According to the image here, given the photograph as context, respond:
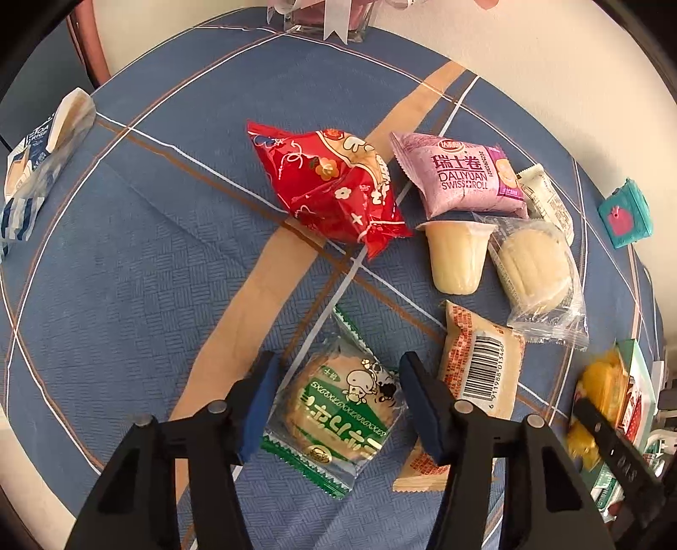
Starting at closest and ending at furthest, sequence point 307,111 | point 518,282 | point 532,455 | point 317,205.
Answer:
point 532,455 < point 317,205 < point 518,282 < point 307,111

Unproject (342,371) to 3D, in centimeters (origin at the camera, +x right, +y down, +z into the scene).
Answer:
(0.2, 3.4, 10.6)

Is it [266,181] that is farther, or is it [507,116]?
[507,116]

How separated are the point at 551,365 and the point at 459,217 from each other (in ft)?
0.461

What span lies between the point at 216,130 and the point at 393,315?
178mm

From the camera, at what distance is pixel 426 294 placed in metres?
0.143

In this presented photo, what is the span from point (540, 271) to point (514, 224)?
0.036 m

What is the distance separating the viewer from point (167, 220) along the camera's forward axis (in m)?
0.129

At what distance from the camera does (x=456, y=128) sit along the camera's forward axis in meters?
0.187

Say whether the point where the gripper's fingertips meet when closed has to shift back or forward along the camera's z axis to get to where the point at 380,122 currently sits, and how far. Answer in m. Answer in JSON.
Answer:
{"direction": "forward", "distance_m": 0.042}

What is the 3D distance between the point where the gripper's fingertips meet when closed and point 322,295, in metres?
0.033

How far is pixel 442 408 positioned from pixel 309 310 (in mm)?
79

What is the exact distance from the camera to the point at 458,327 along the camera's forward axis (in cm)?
12.5

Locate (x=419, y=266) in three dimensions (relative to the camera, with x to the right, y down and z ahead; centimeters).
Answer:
(4.8, -1.4, 14.6)

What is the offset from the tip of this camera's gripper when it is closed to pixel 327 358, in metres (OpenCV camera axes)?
(-0.004, -0.005, -0.022)

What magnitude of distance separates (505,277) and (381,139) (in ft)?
0.428

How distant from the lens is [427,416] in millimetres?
78

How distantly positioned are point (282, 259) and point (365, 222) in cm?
6.0

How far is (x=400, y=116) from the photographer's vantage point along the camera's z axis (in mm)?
178

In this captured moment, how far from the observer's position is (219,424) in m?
0.067

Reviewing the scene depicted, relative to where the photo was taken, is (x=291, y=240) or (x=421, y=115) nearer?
(x=291, y=240)

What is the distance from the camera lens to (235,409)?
0.075 meters

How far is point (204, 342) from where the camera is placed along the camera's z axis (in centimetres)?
11.8

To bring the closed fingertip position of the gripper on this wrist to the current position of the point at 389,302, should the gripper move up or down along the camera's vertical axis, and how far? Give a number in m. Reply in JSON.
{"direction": "up", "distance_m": 0.028}

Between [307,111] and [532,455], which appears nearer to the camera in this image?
[532,455]

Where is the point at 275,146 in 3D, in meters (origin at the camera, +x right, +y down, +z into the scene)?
(-0.026, -0.061, 0.096)

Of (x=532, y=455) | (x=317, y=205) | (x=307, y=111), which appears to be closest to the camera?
(x=532, y=455)
